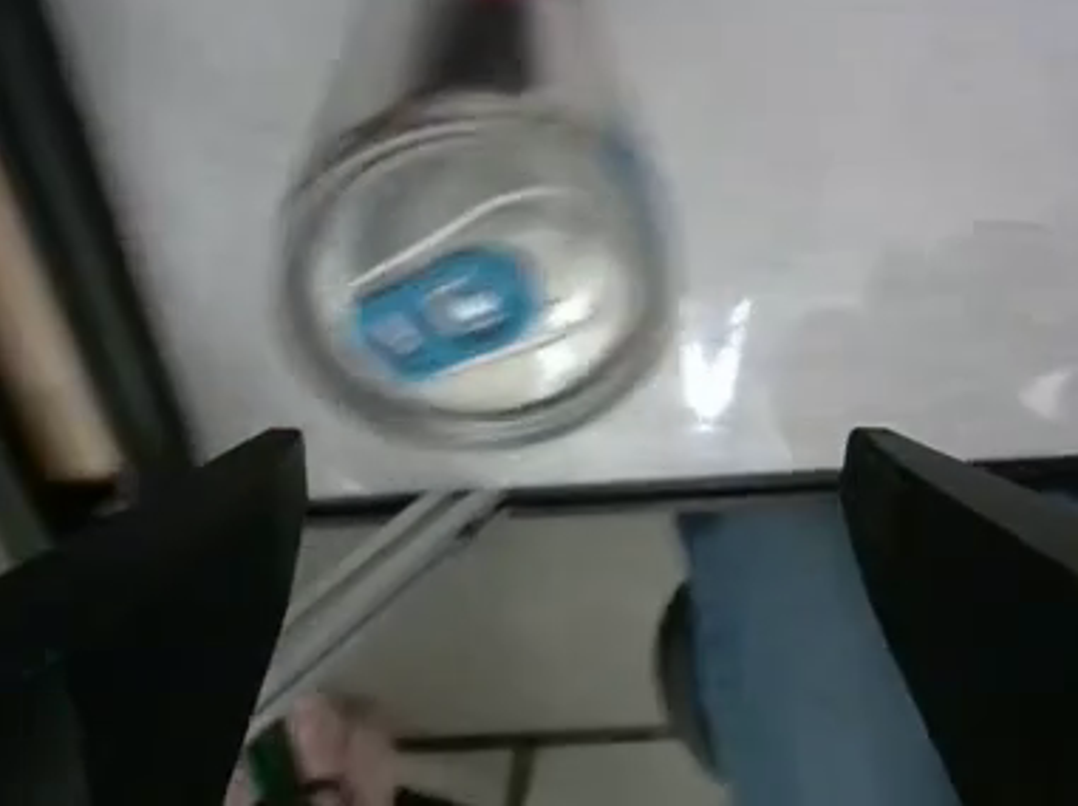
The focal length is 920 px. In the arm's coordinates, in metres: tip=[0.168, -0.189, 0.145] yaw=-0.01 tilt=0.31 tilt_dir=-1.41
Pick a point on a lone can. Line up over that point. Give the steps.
Lone can: pixel (473, 295)
Where the gripper would land: (555, 386)
Gap right in the image ≈ -0.010 m
Gap up in the image ≈ 0.014 m
Image right, in the arm's axes = (cos(yaw), sin(yaw)) = (cos(-0.01), sin(-0.01)) = (1.000, -0.010)
Image up, in the arm's axes = (-sin(yaw), cos(yaw)) = (0.010, 1.000)
Move = gap right × image right + gap up × image up = -0.010 × (1.000, -0.010) + 0.014 × (0.010, 1.000) = (-0.010, 0.014) m
Target = tip + move = (0.168, -0.189) + (-0.010, 0.014) = (0.158, -0.175) m
Distance to move = √((-0.010)² + 0.014²) = 0.017 m
Lined up to begin with (within 0.02 m)? 0.017 < 0.02, so yes
